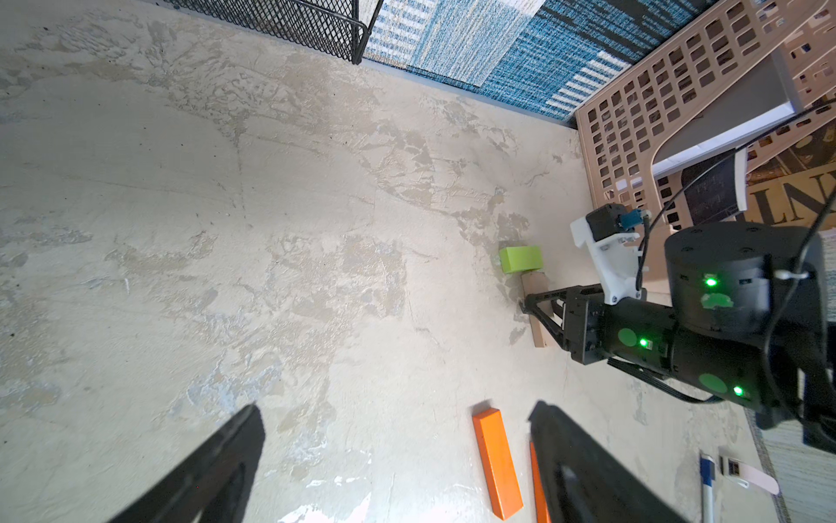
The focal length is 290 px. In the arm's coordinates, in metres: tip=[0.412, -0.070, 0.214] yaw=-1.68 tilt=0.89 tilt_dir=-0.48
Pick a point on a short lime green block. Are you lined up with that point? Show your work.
Short lime green block: at (520, 258)
Going straight down, the gripper lands at: (319, 387)
Gap right in the picture ≈ 0.236 m
Gap up in the picture ≈ 0.140 m
Picture right, in the arm's axes = (cos(yaw), sin(yaw)) = (cos(-1.68), sin(-1.68)) = (-0.109, -0.994)
Picture up, in the arm's axes = (-sin(yaw), cos(yaw)) = (0.994, -0.109)
Move = gap right × picture right + gap up × picture up = 0.236 × (-0.109, -0.994) + 0.140 × (0.994, -0.109) = (0.113, -0.250) m
Target = tip + move = (0.412, -0.070) + (0.113, -0.250) = (0.525, -0.320) m
Length of the move = √(0.113² + (-0.250)²) = 0.274 m
Lined up (within 0.02 m)? 0.274 ≥ 0.02, so no
